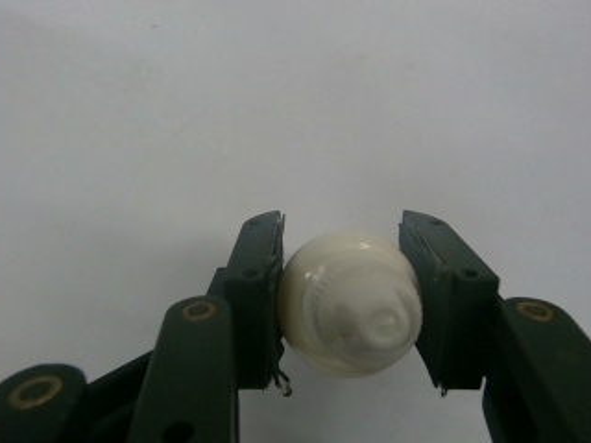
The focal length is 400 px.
Could you estimate how far the surface at <464, 209> is from the camera? Give it in mm. Return JSON. Answer: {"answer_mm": 145}
Could you estimate how far the white round bottle at <351, 312> is from the camera? Give it in mm. Return JSON. Answer: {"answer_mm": 70}
Could you estimate how far the surface at <0, 74> is from the camera? Give it in mm. Return JSON. Answer: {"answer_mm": 153}
Could you estimate how far the surface at <37, 314> is from the camera? Give it in mm. Return JSON. Answer: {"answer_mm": 143}
Could you estimate how far the surface at <333, 307> is from the camera? Give it in mm. Return JSON. Answer: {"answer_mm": 72}
